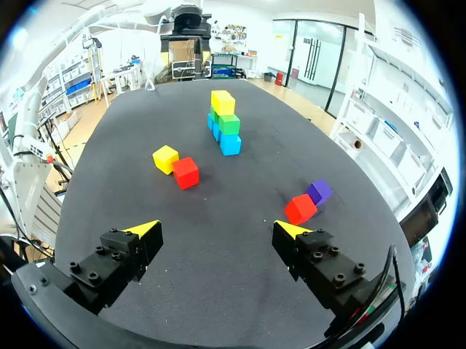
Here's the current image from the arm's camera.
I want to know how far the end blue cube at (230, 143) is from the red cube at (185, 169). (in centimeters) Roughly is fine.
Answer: 10 cm
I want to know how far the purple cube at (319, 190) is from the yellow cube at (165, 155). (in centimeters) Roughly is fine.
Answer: 24 cm
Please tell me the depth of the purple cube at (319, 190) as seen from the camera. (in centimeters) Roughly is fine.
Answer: 20 cm
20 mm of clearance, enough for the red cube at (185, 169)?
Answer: no
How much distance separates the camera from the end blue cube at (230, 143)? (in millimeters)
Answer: 265 mm
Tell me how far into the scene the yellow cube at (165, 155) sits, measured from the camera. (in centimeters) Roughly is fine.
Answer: 22 cm
